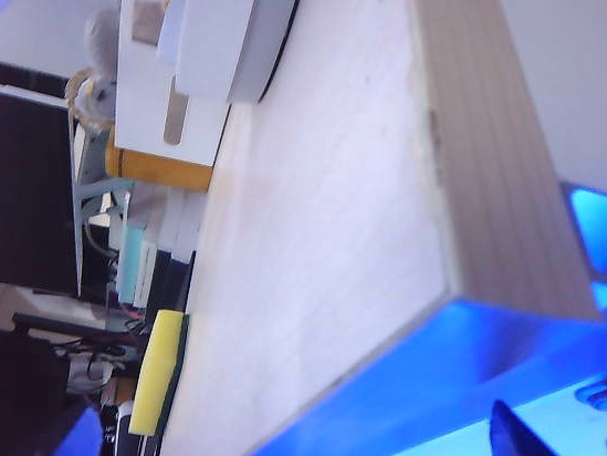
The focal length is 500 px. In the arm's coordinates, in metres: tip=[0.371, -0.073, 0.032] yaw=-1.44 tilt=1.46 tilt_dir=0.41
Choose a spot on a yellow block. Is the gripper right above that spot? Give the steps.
Yellow block: at (160, 355)
Where the gripper would land: (342, 415)
Gap right in the picture: about -0.370 m
Gap up in the picture: about 0.168 m
Picture right, in the arm's axes = (cos(yaw), sin(yaw)) = (cos(-1.44), sin(-1.44)) = (0.130, -0.991)
Picture up, in the arm's axes = (-sin(yaw), cos(yaw)) = (0.991, 0.130)
Move = gap right * picture right + gap up * picture up = -0.370 * (0.130, -0.991) + 0.168 * (0.991, 0.130) = (0.118, 0.389) m
Target = tip + move = (0.371, -0.073) + (0.118, 0.389) = (0.489, 0.316) m
Length of the move = sqrt(0.118^2 + 0.389^2) = 0.407 m
Lined up (within 0.02 m)? 0.407 >= 0.02, so no
